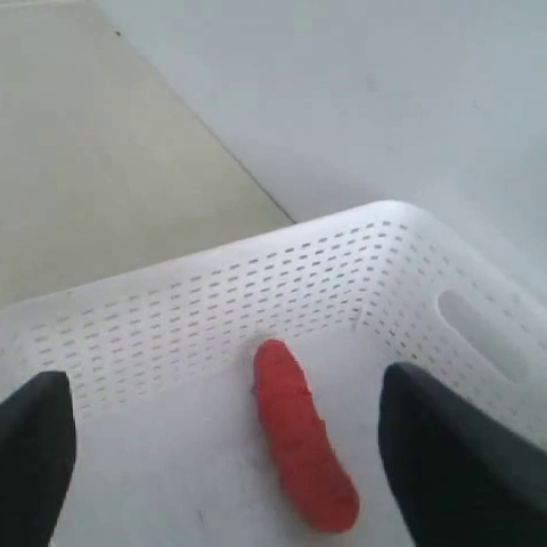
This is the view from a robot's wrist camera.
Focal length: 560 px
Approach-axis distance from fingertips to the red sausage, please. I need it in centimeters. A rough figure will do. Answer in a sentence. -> Depth-wise, along the approach, the red sausage lies in front of the fingers by 12 centimetres.
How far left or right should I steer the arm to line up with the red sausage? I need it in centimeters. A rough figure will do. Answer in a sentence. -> The left/right gap between the gripper fingers and the red sausage measures 4 centimetres to the right.
